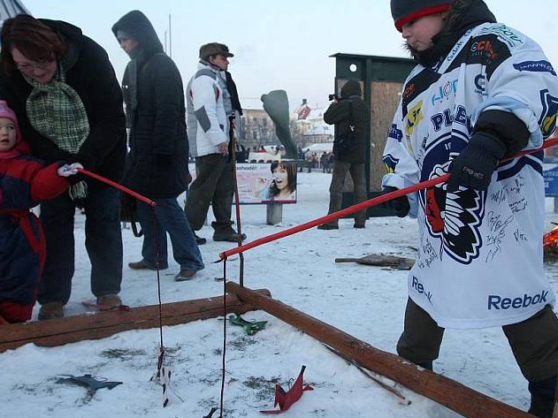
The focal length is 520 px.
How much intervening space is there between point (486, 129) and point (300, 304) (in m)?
2.05

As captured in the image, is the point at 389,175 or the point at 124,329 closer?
the point at 389,175

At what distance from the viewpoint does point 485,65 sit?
1.67 meters

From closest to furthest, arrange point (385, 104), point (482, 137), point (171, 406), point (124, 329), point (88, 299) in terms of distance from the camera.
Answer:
point (482, 137), point (171, 406), point (124, 329), point (88, 299), point (385, 104)

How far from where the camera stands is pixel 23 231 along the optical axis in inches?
103

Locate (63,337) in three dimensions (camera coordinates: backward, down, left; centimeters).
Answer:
(-241, 60, 101)

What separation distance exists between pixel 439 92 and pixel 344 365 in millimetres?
1139

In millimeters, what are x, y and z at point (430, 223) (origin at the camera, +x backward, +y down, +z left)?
(-1905, 51, -547)

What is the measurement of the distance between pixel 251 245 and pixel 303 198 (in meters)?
10.4

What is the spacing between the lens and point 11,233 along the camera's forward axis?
259 cm

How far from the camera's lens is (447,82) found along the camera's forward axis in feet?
5.94

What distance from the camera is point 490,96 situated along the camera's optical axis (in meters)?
1.59

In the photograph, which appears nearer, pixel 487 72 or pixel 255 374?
pixel 487 72

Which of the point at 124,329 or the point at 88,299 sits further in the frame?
the point at 88,299

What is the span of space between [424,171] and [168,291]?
7.20 feet

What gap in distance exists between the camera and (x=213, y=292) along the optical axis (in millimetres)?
3469

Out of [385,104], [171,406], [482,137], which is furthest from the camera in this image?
[385,104]

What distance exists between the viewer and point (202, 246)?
17.8 feet

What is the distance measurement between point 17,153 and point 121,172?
0.67 metres

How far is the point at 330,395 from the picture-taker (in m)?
1.95

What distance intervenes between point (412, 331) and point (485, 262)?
0.47 meters

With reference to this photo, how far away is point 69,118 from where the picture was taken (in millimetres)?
2820

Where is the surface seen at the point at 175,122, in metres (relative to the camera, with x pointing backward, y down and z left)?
(-3.66, -0.62, 0.74)
